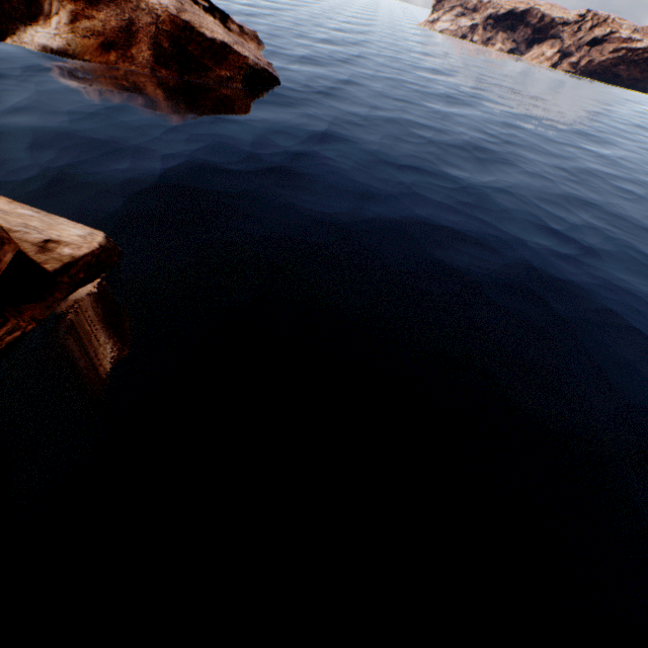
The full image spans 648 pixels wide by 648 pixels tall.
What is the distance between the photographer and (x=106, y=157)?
16.5 metres

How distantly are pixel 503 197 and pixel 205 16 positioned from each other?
3088 cm

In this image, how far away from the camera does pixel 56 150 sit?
16.1 metres

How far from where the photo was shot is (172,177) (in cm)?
1636

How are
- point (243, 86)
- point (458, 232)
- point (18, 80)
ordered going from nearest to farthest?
point (458, 232)
point (18, 80)
point (243, 86)

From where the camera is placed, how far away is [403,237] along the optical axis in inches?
662

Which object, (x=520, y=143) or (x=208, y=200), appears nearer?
(x=208, y=200)

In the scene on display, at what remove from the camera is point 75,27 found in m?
25.0

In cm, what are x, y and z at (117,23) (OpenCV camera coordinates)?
(-1619, -2358, 2545)

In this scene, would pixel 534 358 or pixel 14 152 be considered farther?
pixel 14 152

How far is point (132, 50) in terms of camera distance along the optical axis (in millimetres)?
26141

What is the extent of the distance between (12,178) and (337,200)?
1477cm

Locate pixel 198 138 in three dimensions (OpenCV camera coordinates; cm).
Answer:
(-777, -1154, 2012)

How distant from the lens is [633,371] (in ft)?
43.3

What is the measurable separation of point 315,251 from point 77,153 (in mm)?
13244

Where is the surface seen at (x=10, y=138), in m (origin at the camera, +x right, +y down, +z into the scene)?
(-15.51, -9.19, 16.03)

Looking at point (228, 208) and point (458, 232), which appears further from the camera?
point (458, 232)

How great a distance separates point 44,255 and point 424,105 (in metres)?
42.5

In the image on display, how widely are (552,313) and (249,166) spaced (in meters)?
17.6

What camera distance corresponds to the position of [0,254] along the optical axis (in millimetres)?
5629

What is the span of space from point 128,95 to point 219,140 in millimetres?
8565

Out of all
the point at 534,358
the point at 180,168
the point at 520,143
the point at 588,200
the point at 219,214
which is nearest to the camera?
the point at 534,358

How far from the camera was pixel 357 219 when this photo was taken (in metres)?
17.2
